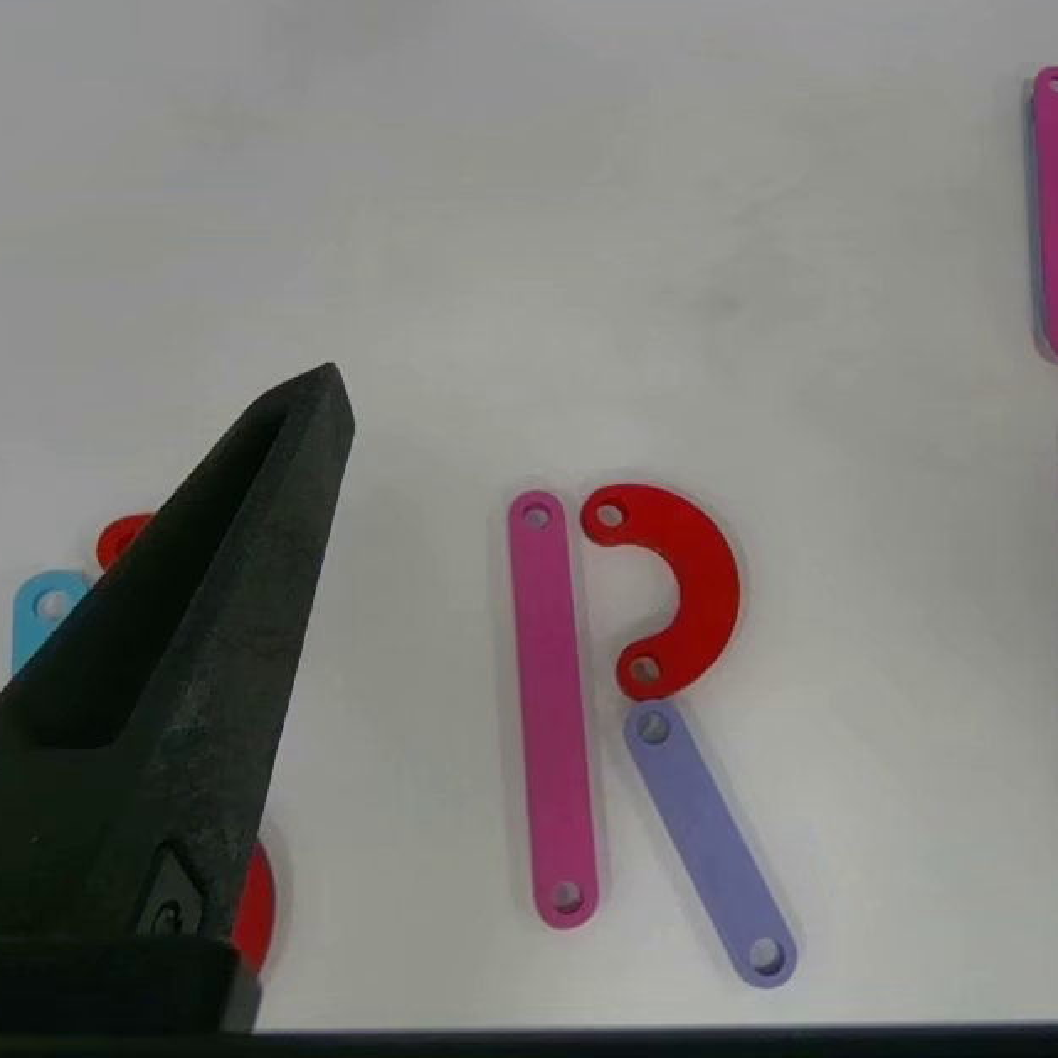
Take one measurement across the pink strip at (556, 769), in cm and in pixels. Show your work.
Real size ≈ 12.9 cm
Edge pixels: (537, 494), (568, 927)
Size in pixels = √((568 − 537)² + (927 − 494)²) = 434 px
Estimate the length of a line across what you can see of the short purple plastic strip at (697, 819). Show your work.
Real size ≈ 8.8 cm
Edge pixels: (640, 704), (779, 984)
Size in pixels = √((779 − 640)² + (984 − 704)²) = 313 px
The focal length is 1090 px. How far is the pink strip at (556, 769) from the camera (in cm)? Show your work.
Depth = focal length × real size ÷ size in pixels = 1090 × 12.9 ÷ 434 = 32.4 cm
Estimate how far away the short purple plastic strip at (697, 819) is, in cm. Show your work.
Depth = focal length × real size ÷ size in pixels = 1090 × 8.8 ÷ 313 = 30.6 cm
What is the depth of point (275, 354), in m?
0.36
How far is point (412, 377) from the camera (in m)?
0.36
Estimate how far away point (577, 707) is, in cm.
32.4
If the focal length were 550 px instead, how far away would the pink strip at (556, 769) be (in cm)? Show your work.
Depth = focal length × real size ÷ size in pixels = 550 × 12.9 ÷ 434 = 16.3 cm
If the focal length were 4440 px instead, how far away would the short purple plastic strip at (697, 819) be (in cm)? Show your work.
Depth = focal length × real size ÷ size in pixels = 4440 × 8.8 ÷ 313 = 124.8 cm
